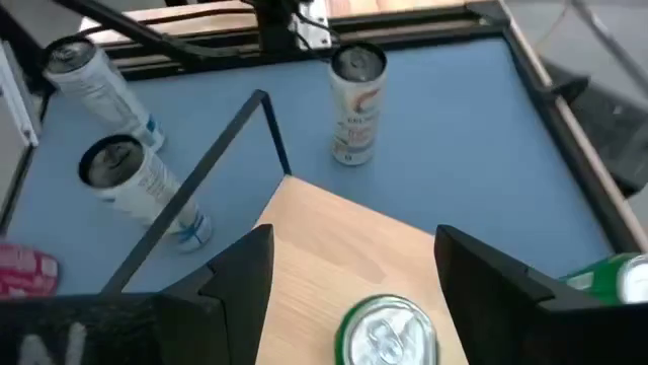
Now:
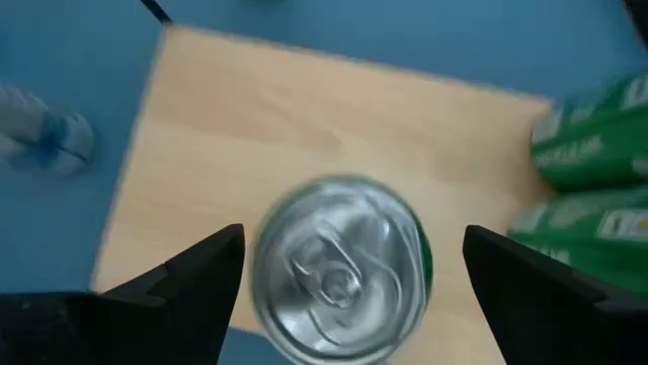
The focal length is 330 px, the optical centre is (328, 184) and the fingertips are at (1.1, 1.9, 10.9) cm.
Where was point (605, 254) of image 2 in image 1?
out of view
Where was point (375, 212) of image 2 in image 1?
[415, 318]
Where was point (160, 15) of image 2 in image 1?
[286, 169]
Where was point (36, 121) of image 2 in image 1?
[193, 215]
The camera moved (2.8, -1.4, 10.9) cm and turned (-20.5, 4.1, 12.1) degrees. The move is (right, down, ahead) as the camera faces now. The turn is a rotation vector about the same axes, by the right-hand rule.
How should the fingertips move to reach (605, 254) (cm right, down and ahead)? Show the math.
In image 1: out of view, so can't triangulate
Depth ~ 13.4 cm
Right of the camera ~ 11.5 cm
Down from the camera ~ 2.9 cm
From the fingertips = (right, down, depth) - fingertips = (11.5, 2.9, 13.4) - (1.1, 1.9, 10.9) = (10.4, 1.0, 2.5) cm
Would closing now pinch that exact spot? no
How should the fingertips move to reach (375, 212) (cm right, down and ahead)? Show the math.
In image 1: (415, 318)
Lens distortion: small
Corrected for the turn = (415, 318) rotated by (20.5, -4.1, -12.1) degrees = (397, 176)
Shift in y = 176 - 212 = -36 px
Pixels from centre = 176 - 184 = -8 px
Depth = (focal length * move down - pixels from centre * move ahead) / shift = (330 * (-1.4) - (-8) * 10.9) / (-36) = (-462 - (-87.2)) / (-36) = -374.8 / (-36) = 10.4 cm
Right of the camera = (x - centre x) * depth / focal length = (375 - 328) * 10.4 / 330 = 1.5 cm
Down from the camera = (y - centre y) * depth / focal length = (212 - 184) * 10.4 / 330 = 0.9 cm
From the fingertips = (right, down, depth) - fingertips = (1.5, 0.9, 10.4) - (1.1, 1.9, 10.9) = (0.4, -1.0, -0.5) cm
Would closing now pinch that exact spot? maybe
